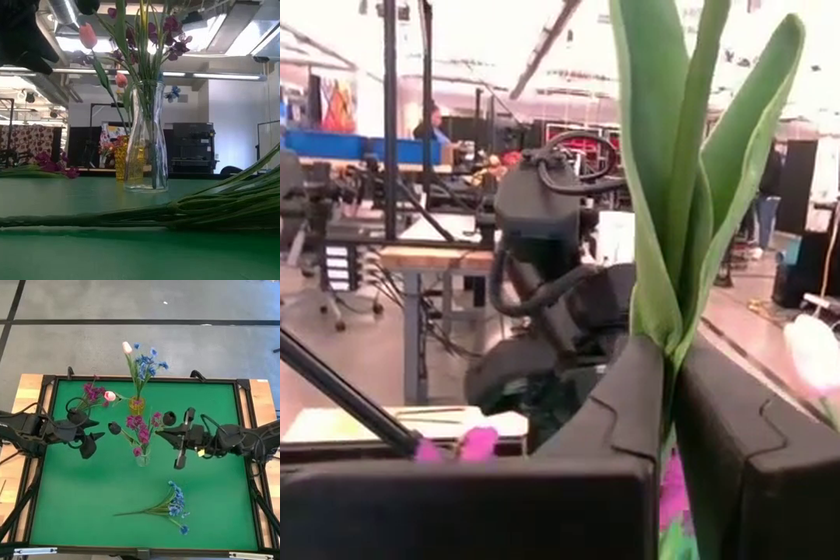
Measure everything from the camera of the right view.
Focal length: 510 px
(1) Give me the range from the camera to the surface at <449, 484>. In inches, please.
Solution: Approximately 1.4 inches
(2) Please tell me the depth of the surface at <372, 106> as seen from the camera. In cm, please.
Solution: Approximately 448.9 centimetres
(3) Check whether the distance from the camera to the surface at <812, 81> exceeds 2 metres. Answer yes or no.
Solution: Yes
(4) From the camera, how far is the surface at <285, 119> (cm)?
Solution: Approximately 429.1 centimetres
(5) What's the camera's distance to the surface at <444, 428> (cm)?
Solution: Approximately 71.9 centimetres
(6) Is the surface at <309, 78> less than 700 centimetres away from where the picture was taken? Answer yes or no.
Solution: Yes
